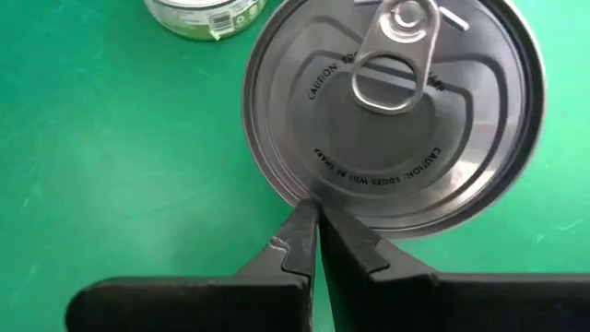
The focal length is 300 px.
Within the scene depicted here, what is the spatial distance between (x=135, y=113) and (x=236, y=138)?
0.07 m

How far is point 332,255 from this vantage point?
0.271 ft

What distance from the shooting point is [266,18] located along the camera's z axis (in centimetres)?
20.1

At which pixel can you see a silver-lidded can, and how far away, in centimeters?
(397, 111), 11.5 centimeters

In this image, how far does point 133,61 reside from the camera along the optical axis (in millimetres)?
191

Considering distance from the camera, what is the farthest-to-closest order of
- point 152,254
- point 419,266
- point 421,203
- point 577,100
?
1. point 577,100
2. point 152,254
3. point 421,203
4. point 419,266

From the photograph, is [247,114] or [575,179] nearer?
[247,114]

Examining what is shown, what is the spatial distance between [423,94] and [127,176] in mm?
163

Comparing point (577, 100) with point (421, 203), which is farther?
point (577, 100)

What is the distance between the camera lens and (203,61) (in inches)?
7.62

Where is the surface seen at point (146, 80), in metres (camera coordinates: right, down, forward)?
(-0.093, -0.053, 0.189)

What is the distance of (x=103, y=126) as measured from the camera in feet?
0.60

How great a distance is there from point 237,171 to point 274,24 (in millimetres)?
88

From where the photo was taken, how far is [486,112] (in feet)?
0.37

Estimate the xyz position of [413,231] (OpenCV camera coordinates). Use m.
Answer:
(0.050, 0.028, 0.125)

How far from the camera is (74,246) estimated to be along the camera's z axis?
0.546 feet

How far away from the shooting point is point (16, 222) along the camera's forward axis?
16.8 centimetres

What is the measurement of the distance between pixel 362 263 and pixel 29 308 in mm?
192
